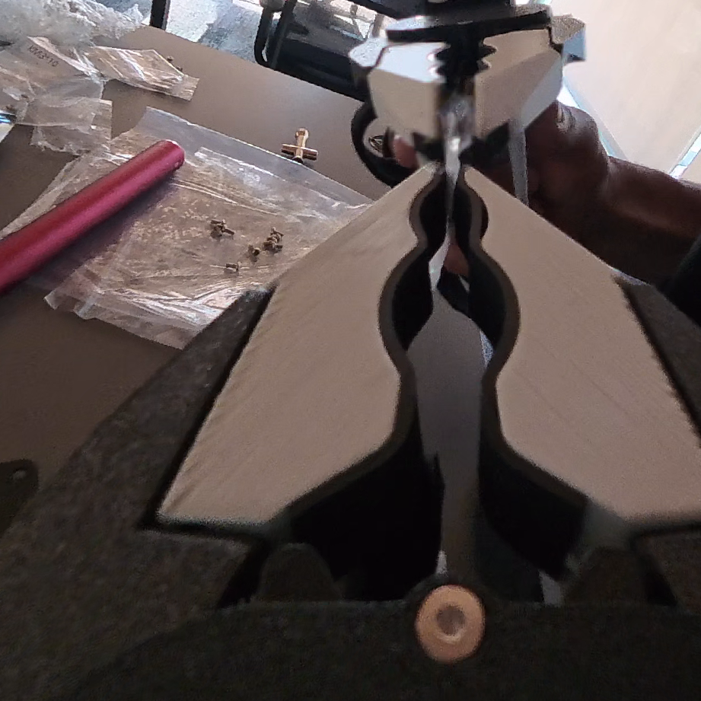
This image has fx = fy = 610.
Depth comparison of the surface at (215, 460) and the surface at (600, 651): the farther is the surface at (215, 460).
In this photo, of the surface at (617, 336) and the surface at (14, 447), the one closer to the camera is the surface at (617, 336).
The surface at (269, 456) is at a depth of 8cm.
Measured point to point, the surface at (215, 460) and the surface at (617, 336) are 5cm apart.
